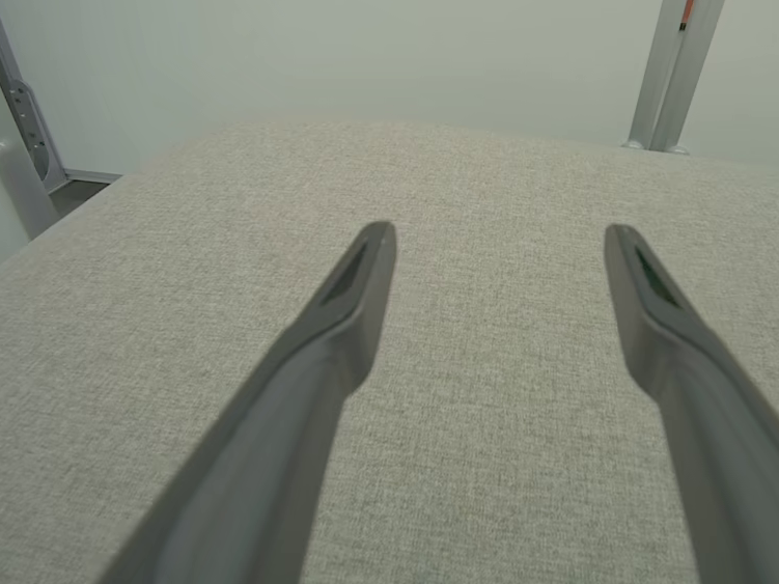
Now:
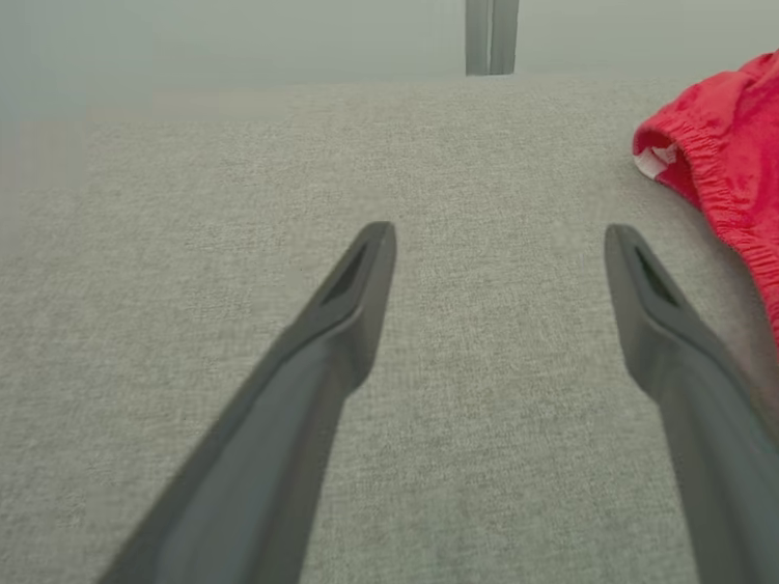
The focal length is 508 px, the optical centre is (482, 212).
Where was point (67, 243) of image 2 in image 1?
[312, 255]
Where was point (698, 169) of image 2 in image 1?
out of view
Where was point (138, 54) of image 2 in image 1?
[340, 75]
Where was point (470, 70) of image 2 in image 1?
[634, 136]
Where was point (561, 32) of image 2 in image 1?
[736, 114]
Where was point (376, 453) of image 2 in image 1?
[593, 538]
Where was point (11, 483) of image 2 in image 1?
hidden
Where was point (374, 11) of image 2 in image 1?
[555, 69]
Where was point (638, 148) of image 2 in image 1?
out of view
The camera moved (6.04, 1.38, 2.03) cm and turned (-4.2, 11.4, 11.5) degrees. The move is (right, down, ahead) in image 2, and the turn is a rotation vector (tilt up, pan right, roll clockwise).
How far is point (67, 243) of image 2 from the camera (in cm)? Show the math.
Same point in image 1: (312, 255)
Lens distortion: too large to triangulate
Estimated depth ≈ 25.0 cm
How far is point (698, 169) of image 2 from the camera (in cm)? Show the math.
Same point in image 1: out of view, so can't triangulate
Estimated depth ≈ 25.1 cm
